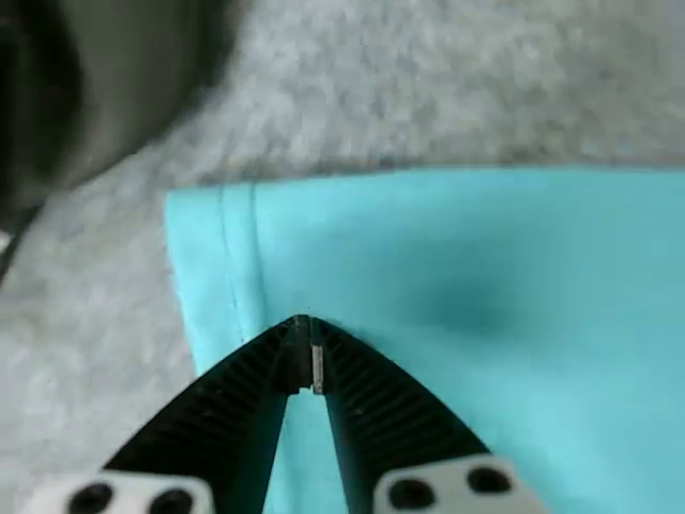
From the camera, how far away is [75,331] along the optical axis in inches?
4.96

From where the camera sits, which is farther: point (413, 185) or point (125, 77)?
point (413, 185)

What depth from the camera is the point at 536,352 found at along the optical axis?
0.397ft

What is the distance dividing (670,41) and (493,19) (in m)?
0.038

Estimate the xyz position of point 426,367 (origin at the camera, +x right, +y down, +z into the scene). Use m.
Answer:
(0.024, 0.029, 0.123)

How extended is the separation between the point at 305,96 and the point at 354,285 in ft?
0.143

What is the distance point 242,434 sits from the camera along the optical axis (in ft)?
0.288

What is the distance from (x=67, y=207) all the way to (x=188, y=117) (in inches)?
1.44

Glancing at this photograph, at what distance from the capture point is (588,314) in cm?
11.7

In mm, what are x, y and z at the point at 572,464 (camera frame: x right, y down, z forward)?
(67, 59, 135)

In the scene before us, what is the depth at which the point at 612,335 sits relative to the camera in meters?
0.119

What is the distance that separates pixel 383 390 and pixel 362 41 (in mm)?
71

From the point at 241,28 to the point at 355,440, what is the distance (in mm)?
83

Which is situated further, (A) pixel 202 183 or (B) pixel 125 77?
(A) pixel 202 183

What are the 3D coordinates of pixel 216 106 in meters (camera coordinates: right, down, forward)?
(-0.024, -0.031, 0.105)

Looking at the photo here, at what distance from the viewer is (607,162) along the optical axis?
0.359 ft

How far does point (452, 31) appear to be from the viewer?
0.100 m

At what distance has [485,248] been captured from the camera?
111mm

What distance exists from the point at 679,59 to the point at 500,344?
0.239 ft

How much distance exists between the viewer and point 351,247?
0.111 metres
